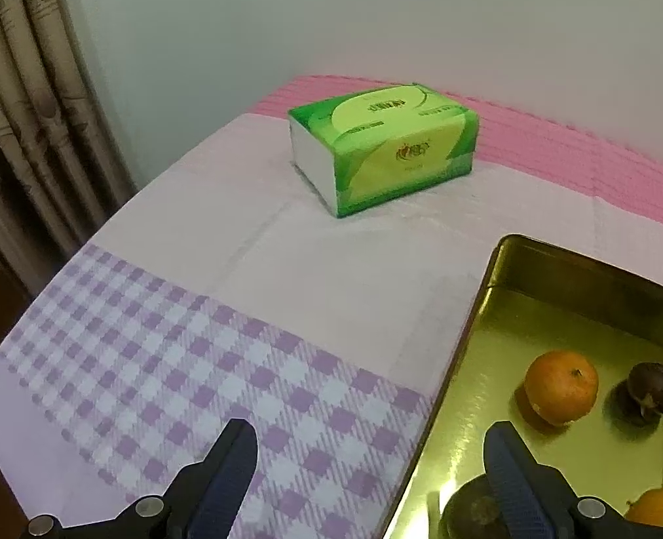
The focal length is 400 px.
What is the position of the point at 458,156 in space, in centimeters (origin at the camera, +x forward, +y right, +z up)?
(35.4, 11.5, 10.7)

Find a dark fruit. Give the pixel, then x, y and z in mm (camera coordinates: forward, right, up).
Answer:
(475, 515), at (150, 65, -111)

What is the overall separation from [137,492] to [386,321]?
0.197 meters

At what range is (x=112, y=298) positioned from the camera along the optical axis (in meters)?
0.313

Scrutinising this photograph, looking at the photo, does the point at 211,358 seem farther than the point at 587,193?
No

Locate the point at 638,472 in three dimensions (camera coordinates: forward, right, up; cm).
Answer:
(16.6, 18.3, -11.6)

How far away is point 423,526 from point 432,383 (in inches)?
3.45

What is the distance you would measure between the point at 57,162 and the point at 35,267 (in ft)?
1.016

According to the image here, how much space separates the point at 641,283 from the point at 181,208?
1.307 feet

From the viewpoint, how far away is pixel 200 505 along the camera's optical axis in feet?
0.234

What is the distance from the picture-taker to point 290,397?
235 mm

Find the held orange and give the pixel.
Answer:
[662,509]

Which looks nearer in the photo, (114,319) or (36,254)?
(114,319)

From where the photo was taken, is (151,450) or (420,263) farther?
(420,263)

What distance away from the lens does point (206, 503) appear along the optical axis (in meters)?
0.073

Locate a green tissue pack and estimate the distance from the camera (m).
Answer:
[384, 145], 0.311 m

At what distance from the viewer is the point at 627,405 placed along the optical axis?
0.197m

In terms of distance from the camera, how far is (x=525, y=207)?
1.102ft

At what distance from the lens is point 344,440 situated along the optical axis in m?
0.213

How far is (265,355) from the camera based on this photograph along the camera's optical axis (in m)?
0.256
